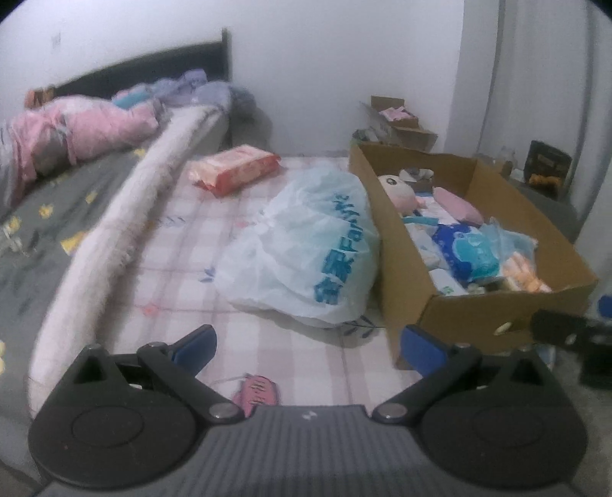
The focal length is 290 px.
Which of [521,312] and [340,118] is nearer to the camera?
[521,312]

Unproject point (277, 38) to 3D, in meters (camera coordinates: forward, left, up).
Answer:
(1.484, 0.214, 1.509)

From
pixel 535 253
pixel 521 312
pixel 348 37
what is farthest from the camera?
pixel 348 37

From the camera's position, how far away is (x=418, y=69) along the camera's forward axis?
1.575 m

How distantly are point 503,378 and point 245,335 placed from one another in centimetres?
28.7

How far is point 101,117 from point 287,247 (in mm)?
935

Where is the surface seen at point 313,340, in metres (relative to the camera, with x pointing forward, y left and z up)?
(0.314, -0.004, -0.089)

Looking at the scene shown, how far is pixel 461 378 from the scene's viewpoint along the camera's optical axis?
72mm

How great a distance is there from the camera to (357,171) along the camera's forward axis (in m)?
0.444

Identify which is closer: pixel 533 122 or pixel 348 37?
pixel 533 122

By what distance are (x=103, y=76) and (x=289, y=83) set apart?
141.3 centimetres

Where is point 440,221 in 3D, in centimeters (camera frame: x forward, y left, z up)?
(48.0, -23.9, 7.2)

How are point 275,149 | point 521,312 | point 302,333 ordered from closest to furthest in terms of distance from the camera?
point 521,312 → point 302,333 → point 275,149

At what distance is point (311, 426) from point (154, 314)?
0.336 meters

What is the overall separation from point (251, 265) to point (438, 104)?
70.86 inches

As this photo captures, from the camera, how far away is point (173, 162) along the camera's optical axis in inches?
24.33

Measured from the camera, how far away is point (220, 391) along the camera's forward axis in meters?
0.258

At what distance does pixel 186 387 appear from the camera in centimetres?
6.7

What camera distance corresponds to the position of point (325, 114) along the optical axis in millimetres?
1907

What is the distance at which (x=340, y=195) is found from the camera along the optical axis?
0.341 m

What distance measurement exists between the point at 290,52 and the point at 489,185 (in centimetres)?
174.7

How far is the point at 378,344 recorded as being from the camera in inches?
12.19

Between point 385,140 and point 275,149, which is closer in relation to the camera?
point 385,140
